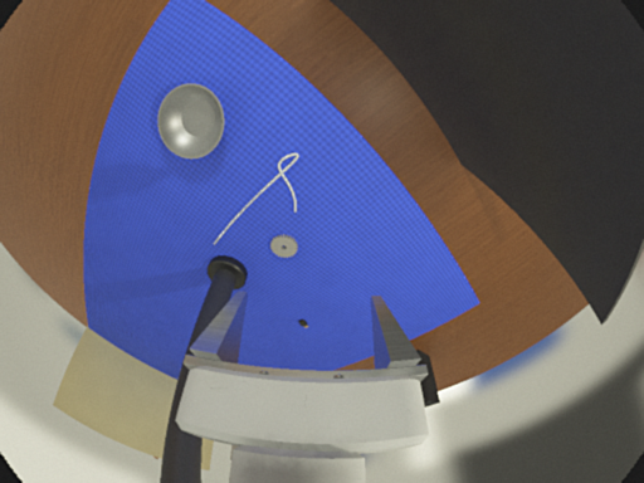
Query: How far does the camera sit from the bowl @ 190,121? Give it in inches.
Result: Approximately 12 in
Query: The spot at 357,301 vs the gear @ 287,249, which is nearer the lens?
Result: The gear @ 287,249
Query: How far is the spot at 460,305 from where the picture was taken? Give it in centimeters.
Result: Approximately 58 cm
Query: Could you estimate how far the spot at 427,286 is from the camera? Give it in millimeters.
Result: Approximately 522 mm
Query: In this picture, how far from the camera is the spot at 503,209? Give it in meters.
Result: Approximately 1.12 m
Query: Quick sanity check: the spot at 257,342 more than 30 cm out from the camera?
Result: Yes
